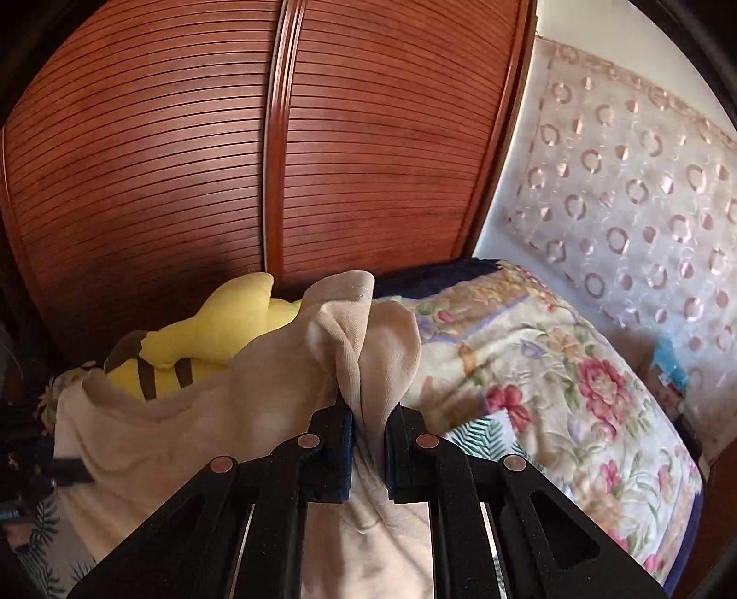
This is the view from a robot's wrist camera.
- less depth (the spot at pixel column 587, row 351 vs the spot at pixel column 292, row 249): The spot at pixel column 292, row 249.
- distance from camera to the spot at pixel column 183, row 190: 16.4 in.
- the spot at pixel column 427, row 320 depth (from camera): 27.0 in.
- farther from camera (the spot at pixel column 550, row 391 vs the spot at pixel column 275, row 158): The spot at pixel column 550, row 391.
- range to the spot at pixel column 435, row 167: 27.9 in.
